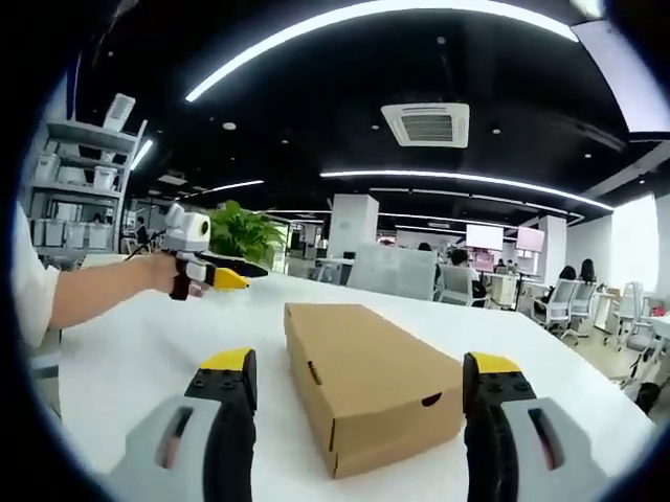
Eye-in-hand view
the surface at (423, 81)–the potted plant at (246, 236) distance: 223.3 cm
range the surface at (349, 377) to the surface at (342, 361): 2.8 cm
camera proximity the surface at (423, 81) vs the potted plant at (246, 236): the potted plant at (246, 236)
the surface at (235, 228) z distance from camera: 69.4 cm
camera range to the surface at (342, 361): 19.5 cm
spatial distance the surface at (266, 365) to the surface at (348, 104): 276.8 cm
